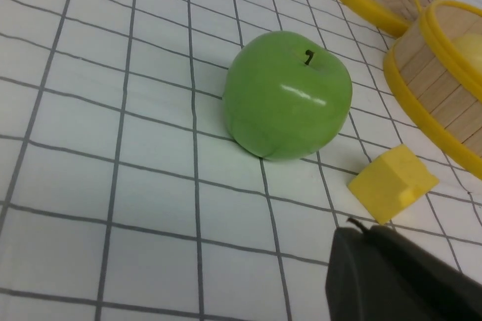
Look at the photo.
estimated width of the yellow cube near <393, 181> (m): 0.047
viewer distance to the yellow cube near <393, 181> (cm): 28.0
